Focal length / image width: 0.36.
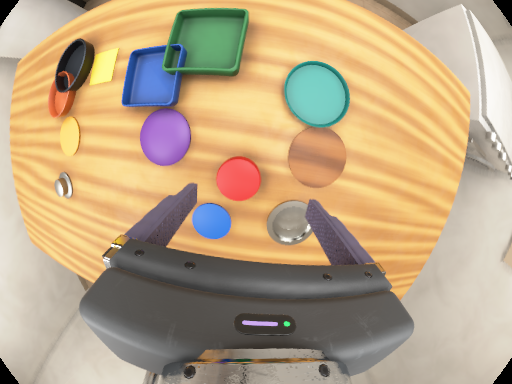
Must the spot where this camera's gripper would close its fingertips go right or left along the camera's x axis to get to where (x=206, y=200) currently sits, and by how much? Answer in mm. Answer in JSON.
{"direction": "left", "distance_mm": 79}

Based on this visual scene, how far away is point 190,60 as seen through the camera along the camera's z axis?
8.65 inches

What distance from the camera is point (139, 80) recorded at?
225 millimetres

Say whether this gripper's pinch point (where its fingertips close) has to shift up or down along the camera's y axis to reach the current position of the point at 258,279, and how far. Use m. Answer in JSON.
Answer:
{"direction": "down", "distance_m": 0.024}

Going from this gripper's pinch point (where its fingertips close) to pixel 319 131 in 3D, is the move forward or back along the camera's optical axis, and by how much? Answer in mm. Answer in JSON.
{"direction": "forward", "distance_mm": 53}

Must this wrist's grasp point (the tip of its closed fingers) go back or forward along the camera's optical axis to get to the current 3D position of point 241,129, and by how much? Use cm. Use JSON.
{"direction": "forward", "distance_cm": 5.6}

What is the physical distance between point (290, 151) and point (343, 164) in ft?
0.308

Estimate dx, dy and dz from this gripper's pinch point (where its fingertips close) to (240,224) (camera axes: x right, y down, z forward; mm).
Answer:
(-23, 46, 107)

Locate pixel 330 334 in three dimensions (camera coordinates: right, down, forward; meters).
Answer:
(0.023, 0.045, 0.042)

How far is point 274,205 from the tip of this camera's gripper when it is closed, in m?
0.103

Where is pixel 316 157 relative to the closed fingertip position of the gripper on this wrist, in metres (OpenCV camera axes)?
(0.098, -0.064, 0.066)

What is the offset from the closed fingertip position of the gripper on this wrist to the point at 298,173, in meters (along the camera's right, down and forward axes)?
(0.070, -0.039, 0.074)

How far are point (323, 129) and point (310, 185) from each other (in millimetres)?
92

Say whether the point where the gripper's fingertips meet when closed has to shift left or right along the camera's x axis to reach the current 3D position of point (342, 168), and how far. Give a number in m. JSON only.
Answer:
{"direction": "right", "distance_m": 0.147}

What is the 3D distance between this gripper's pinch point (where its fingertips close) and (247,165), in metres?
0.072

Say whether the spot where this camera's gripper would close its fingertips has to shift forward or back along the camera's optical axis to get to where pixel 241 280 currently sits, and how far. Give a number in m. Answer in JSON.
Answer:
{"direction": "back", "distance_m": 0.144}

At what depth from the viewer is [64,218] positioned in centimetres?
31.1

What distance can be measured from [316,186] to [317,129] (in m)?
0.092

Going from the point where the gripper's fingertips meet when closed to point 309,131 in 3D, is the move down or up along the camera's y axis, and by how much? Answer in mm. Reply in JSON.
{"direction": "up", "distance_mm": 102}

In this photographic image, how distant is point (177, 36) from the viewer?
0.198m
